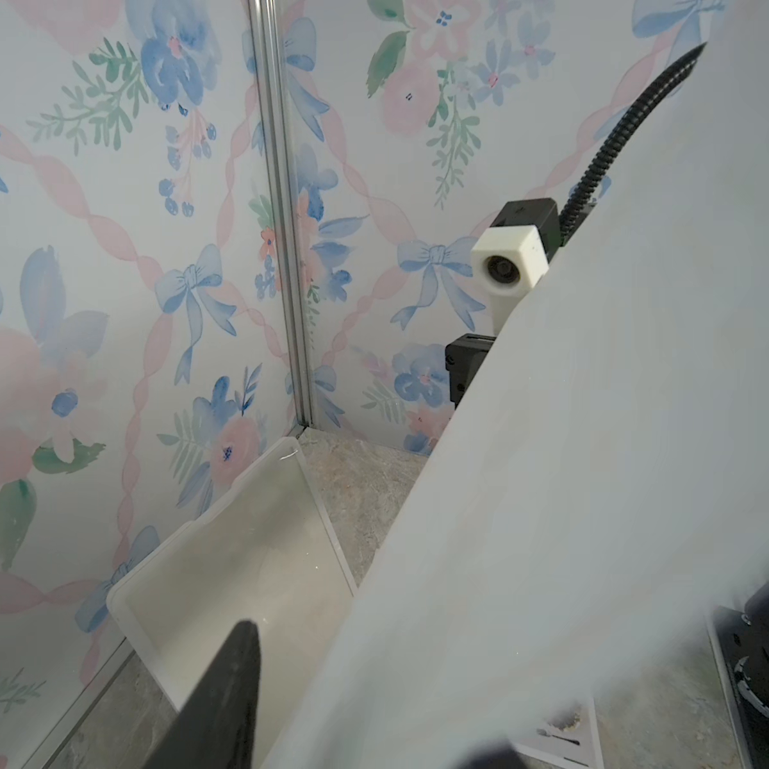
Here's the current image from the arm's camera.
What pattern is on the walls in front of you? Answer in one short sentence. The walls have a pattern of pink and blue flowers, green leaves, blue bows and twisted pink ribbons.
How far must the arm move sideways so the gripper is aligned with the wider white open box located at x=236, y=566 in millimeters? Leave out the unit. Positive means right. -98
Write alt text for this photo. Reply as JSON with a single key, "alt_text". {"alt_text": "A blurry white sheet-like object blocks much of a robot's view of a white tray and a small camera-like device in front of floral walls."}
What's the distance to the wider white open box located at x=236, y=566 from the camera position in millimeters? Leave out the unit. 426
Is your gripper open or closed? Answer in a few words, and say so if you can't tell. Can't tell; the view is partly blocked
